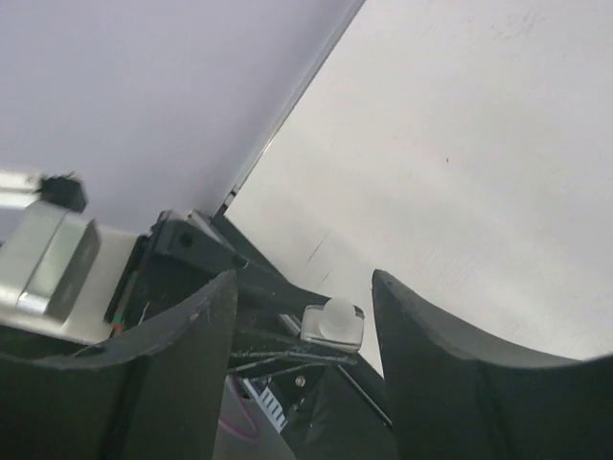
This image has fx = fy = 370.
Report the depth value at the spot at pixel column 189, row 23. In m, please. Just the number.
0.545
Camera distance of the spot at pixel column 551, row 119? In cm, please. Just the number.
43.3
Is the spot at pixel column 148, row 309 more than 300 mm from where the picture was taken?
no
